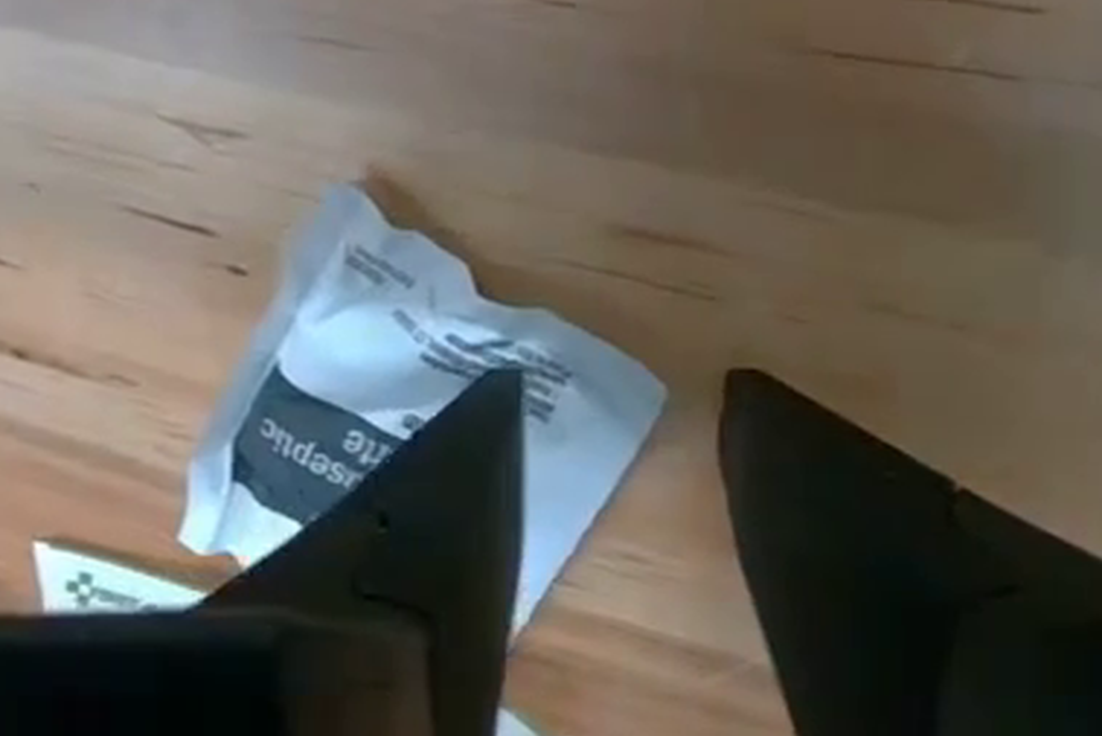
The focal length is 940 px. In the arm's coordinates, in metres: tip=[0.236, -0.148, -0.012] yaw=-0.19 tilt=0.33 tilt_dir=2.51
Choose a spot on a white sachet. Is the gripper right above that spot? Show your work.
White sachet: at (391, 402)
Where the gripper would land: (639, 402)
Offset right in the picture ≈ -0.029 m
Offset up in the picture ≈ -0.003 m
Picture right, in the arm's axes = (cos(yaw), sin(yaw)) = (cos(-0.19), sin(-0.19)) = (0.982, -0.189)
Picture up, in the arm's axes = (-sin(yaw), cos(yaw)) = (0.189, 0.982)
Move = offset right · picture right + offset up · picture up = -0.029 · (0.982, -0.189) + (-0.003) · (0.189, 0.982) = (-0.029, 0.003) m
Goal = tip + move = (0.236, -0.148) + (-0.029, 0.003) = (0.207, -0.145) m
Length of the move = √((-0.029)² + 0.003²) = 0.029 m
Lined up (within 0.02 m)? 0.029 ≥ 0.02, so no
